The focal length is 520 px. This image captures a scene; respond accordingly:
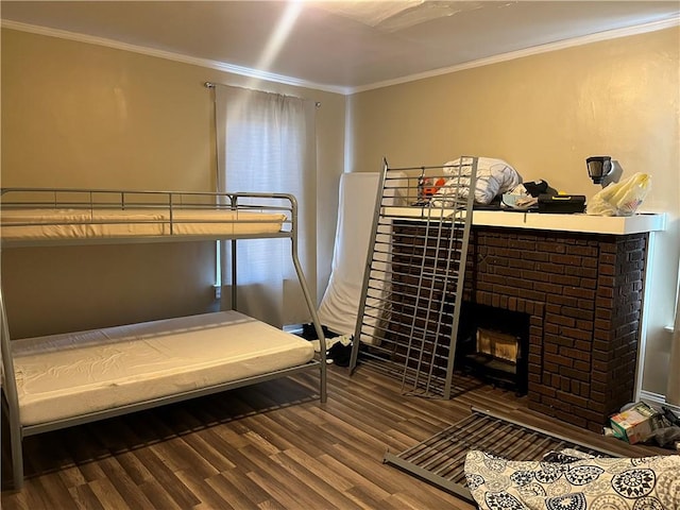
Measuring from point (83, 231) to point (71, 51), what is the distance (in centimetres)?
160

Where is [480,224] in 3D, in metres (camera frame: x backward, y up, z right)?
(-3.57, 0.21, 0.97)

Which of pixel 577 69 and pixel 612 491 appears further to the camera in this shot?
pixel 577 69

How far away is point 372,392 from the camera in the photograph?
3.61m

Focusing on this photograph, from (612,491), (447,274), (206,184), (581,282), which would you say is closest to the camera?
(612,491)

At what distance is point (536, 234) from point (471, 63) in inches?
62.4

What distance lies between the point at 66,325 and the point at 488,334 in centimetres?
306

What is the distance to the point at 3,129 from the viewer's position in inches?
133

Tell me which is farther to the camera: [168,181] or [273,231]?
[168,181]

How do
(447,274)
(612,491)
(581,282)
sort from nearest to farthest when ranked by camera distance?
(612,491) < (581,282) < (447,274)

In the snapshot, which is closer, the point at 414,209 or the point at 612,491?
the point at 612,491

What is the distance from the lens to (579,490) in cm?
212

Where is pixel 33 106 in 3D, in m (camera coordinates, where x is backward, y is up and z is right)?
(-3.47, 0.99, -2.05)

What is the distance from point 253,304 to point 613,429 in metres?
2.88

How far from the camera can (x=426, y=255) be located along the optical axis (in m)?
3.99

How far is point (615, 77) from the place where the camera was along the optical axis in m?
3.33

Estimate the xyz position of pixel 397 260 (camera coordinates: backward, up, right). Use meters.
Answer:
(-4.26, -0.05, 0.47)

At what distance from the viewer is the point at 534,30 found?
332cm

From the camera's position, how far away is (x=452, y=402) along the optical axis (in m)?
3.46

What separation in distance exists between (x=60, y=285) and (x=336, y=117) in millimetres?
2918

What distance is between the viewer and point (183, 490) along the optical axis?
7.88ft

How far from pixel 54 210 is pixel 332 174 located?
107 inches

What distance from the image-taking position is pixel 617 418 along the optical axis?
9.90 feet
